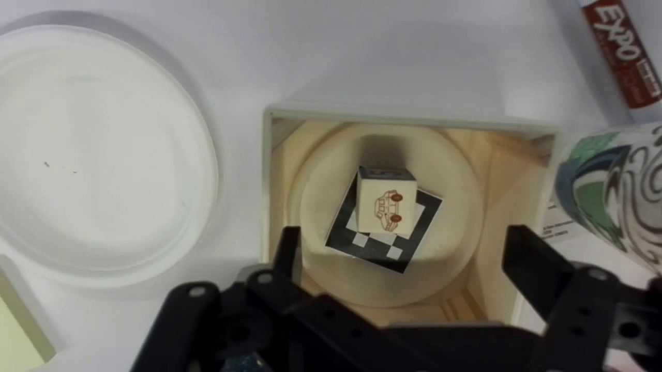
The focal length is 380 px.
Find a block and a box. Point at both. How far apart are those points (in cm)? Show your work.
Block: pixel (387, 186), depth ≈ 19.5 cm
Box: pixel (509, 146), depth ≈ 20.0 cm
Difference in the image plane ≈ 6.8 cm
Depth difference = 20.0 - 19.5 = 0.5 cm
Total distance = sqrt(difference in the image plane^2 + depth difference^2) = sqrt(6.8^2 + 0.5^2) = 6.8 cm
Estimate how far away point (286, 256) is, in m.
0.13
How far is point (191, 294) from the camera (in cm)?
10.6
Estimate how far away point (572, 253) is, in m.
0.25
